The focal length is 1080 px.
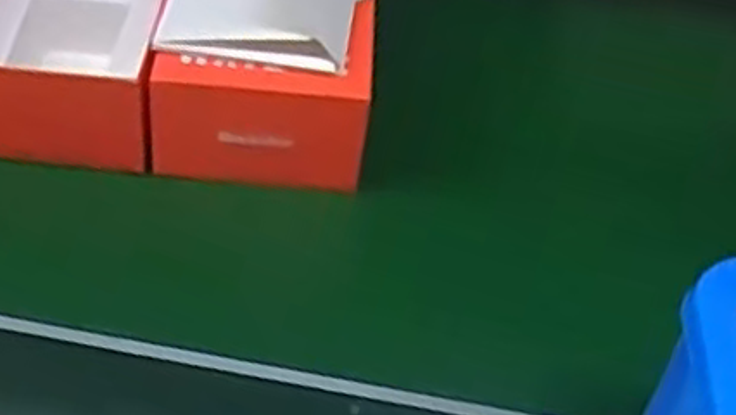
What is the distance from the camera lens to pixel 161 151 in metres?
0.46

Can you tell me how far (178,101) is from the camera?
44.5 cm

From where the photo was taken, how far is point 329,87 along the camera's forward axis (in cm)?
44.7

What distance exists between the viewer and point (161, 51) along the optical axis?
0.45 metres

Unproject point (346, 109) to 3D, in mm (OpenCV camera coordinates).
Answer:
(-10, -41, 451)

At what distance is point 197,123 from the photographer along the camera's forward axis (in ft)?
1.48

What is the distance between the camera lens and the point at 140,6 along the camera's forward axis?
0.50 m

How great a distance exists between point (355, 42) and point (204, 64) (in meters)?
0.07

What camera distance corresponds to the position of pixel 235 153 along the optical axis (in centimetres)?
46.1

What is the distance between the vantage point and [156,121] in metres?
0.45

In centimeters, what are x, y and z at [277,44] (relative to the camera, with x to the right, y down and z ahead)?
(-3.8, -6.7, 44.1)

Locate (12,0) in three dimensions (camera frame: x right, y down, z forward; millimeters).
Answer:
(-167, -97, 492)

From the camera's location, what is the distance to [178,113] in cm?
44.8
